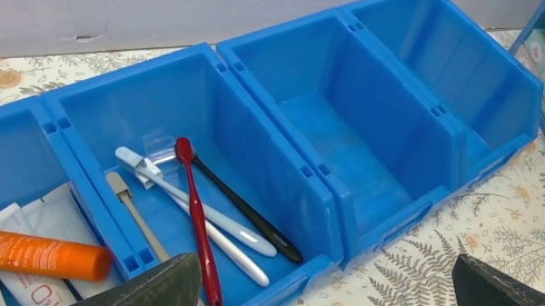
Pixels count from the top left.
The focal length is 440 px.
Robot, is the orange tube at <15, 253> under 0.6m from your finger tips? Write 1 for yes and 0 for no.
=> 1
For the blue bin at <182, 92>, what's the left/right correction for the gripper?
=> left: 0.145m
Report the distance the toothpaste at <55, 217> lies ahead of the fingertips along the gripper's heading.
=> 0.167m
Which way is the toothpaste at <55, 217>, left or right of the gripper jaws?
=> left
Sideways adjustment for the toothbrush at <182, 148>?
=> left: 0.150m
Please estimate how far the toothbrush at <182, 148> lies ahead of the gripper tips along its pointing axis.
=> 0.249m
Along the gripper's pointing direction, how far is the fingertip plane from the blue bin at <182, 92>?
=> 0.277m
